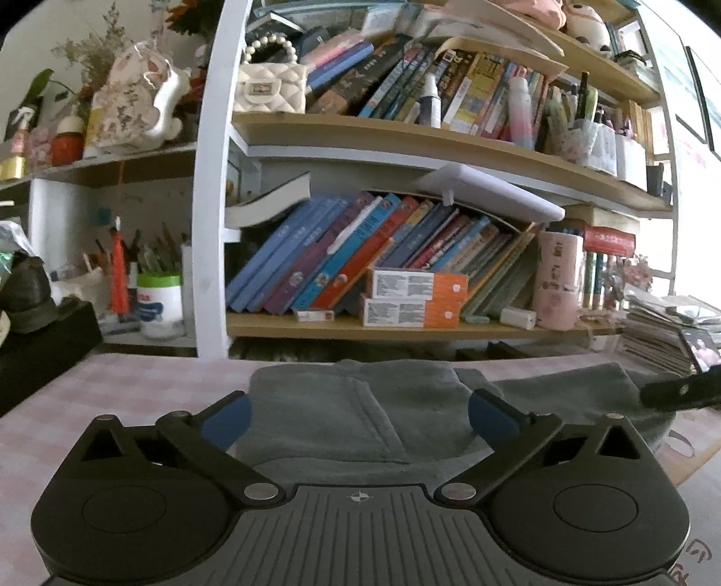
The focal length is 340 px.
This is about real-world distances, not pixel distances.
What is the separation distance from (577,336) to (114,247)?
77.1cm

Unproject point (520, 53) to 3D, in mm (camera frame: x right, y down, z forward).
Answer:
(294, -476, 434)

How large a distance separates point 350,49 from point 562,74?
0.443 metres

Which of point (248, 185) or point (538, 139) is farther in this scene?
point (248, 185)

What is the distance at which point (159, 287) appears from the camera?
1.468ft

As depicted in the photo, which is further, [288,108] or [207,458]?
[288,108]

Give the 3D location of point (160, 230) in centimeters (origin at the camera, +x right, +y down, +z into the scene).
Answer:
(-39.7, -15.9, 56.7)

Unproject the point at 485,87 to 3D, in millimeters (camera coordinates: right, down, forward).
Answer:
(221, -400, 475)

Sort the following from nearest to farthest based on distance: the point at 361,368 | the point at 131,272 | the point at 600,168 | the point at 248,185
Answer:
1. the point at 361,368
2. the point at 600,168
3. the point at 131,272
4. the point at 248,185

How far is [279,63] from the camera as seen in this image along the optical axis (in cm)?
37.2

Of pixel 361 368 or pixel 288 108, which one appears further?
pixel 288 108

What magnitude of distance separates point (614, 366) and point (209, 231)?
1.669 ft

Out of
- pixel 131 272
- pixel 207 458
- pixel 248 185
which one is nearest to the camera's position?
pixel 207 458

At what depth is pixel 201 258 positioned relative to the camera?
1.282ft

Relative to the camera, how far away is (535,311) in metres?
0.525

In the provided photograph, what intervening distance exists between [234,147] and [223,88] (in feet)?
0.350

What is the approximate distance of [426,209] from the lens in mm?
512

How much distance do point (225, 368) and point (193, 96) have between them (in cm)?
41.3

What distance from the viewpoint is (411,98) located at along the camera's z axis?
0.468 metres

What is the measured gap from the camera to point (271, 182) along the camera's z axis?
2.135ft

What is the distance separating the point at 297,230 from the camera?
1.614 feet

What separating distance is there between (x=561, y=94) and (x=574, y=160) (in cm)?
16.0

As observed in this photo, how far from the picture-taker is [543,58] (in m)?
0.422
